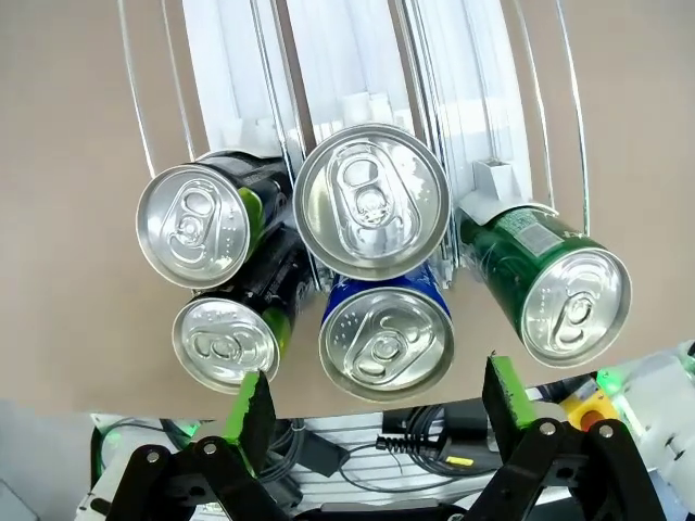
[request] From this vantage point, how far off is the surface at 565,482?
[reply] 87 mm
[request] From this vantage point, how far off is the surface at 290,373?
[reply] 323 mm
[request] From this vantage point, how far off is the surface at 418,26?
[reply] 218 mm
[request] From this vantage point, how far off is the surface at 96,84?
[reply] 243 mm
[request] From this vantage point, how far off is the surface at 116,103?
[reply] 250 mm
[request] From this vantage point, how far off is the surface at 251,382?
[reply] 135 mm
